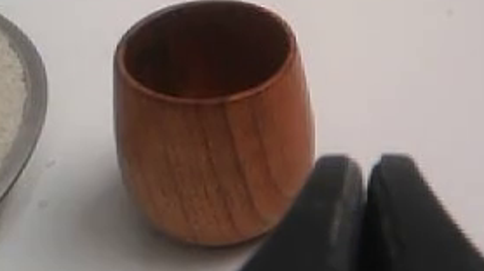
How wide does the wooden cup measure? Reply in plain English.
The real-world width of the wooden cup is close to 3.0 inches.

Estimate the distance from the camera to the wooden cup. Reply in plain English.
In this image, the depth of the wooden cup is roughly 11.8 inches.

